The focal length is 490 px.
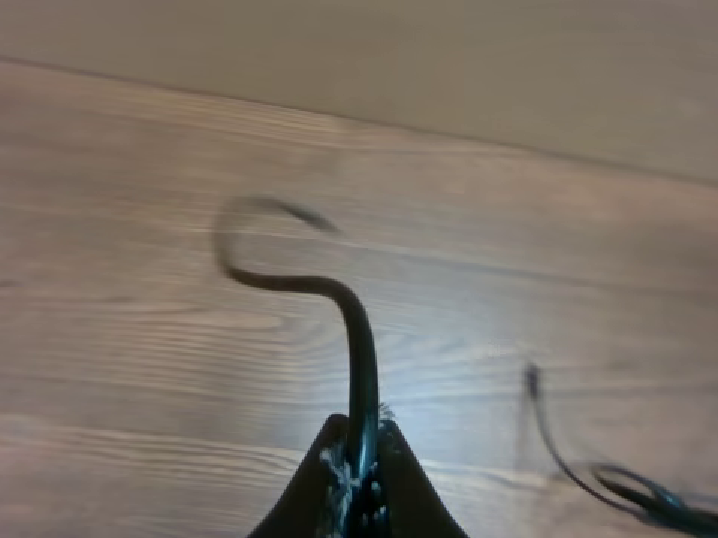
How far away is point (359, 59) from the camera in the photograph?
50.2cm

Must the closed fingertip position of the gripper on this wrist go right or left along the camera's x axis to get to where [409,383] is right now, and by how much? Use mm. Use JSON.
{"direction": "right", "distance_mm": 49}

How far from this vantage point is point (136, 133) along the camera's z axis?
0.544 metres

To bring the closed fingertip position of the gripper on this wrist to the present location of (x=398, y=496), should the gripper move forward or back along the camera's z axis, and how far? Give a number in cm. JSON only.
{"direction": "back", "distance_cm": 3.2}

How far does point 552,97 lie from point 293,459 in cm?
45.8

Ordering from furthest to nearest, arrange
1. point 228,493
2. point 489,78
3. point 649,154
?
point 649,154
point 489,78
point 228,493

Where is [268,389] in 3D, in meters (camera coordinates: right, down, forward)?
(-0.086, 0.115, 0.465)

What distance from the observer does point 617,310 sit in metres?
0.541

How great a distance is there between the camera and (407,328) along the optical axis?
0.504 m

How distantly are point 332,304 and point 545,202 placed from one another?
28.7cm

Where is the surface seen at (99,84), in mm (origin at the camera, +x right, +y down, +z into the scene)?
(-298, -212, 561)

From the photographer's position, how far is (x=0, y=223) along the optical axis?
1.610 feet

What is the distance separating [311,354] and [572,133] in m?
0.398

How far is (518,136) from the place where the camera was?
0.587 metres

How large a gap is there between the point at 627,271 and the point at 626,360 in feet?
0.356

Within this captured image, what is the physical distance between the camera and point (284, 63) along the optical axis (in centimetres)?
51.8

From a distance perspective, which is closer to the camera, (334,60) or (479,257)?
(334,60)

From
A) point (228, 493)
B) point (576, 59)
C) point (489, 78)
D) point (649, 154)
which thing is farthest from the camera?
point (649, 154)

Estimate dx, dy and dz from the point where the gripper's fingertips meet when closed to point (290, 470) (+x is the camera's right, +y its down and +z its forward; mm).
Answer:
(-63, 150, 348)

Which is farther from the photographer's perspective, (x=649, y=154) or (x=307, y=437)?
(x=649, y=154)

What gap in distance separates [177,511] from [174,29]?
0.460 meters

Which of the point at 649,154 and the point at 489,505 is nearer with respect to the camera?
the point at 489,505

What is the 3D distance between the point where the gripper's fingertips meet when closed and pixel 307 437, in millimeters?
384

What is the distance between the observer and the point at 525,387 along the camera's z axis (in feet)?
1.629

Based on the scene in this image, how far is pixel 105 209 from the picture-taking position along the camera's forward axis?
509 mm

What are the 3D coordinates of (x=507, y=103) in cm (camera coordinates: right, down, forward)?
(16.7, -18.5, 53.9)

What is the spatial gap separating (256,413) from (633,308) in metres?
0.427
